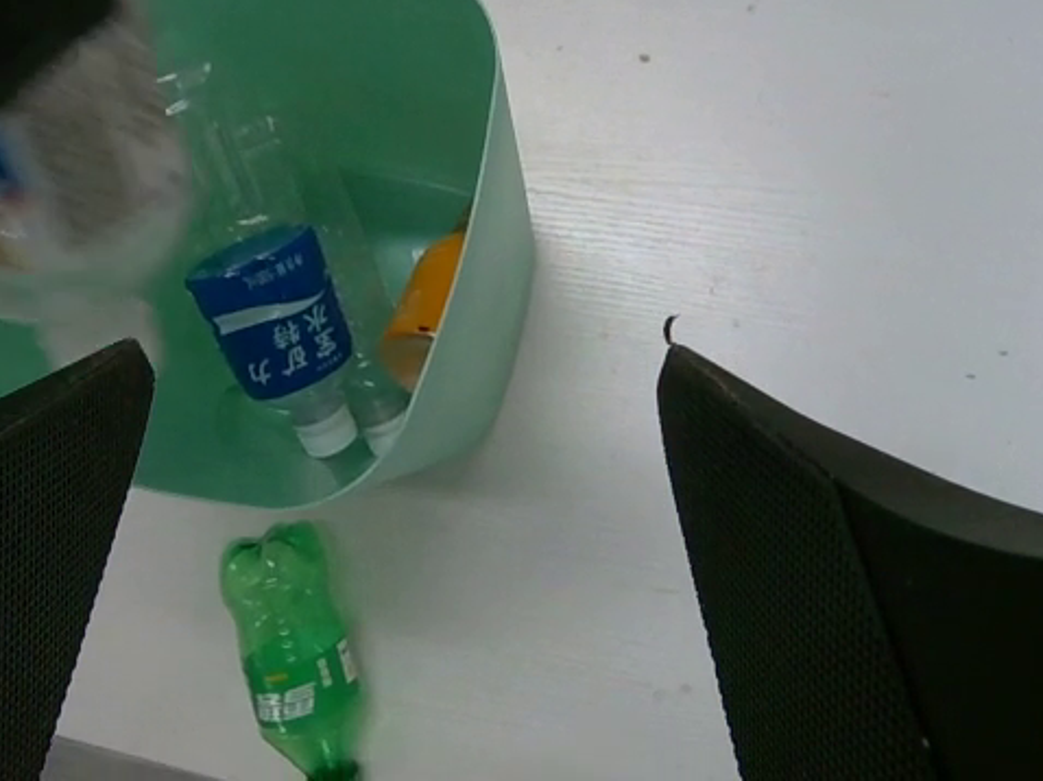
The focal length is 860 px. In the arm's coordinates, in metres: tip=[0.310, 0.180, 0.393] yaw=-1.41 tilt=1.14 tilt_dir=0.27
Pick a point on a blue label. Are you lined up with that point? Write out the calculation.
Blue label: at (265, 291)
Going straight down, the gripper lands at: (569, 448)
Error right in the picture ~ -0.129 m
Error up in the picture ~ 0.067 m
Picture right, in the arm's axes = (cos(yaw), sin(yaw)) = (cos(-1.41), sin(-1.41)) = (0.160, -0.987)
Picture up, in the arm's axes = (-sin(yaw), cos(yaw)) = (0.987, 0.160)
Move = error right * picture right + error up * picture up = -0.129 * (0.160, -0.987) + 0.067 * (0.987, 0.160) = (0.045, 0.138) m
Target = tip + move = (0.310, 0.180) + (0.045, 0.138) = (0.355, 0.318) m
Distance to move = sqrt(0.045**2 + 0.138**2) = 0.145 m
Lined up (within 0.02 m)? 0.145 >= 0.02, so no
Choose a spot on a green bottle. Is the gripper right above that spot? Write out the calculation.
Green bottle: at (297, 659)
Going straight down, the gripper lands at: (569, 448)
Error right in the picture ~ -0.144 m
Error up in the picture ~ -0.115 m
Picture right, in the arm's axes = (cos(yaw), sin(yaw)) = (cos(-1.41), sin(-1.41)) = (0.160, -0.987)
Picture up, in the arm's axes = (-sin(yaw), cos(yaw)) = (0.987, 0.160)
Move = error right * picture right + error up * picture up = -0.144 * (0.160, -0.987) + (-0.115) * (0.987, 0.160) = (-0.137, 0.124) m
Target = tip + move = (0.310, 0.180) + (-0.137, 0.124) = (0.173, 0.304) m
Distance to move = sqrt((-0.137)**2 + 0.124**2) = 0.185 m
Lined up (within 0.02 m)? 0.185 >= 0.02, so no
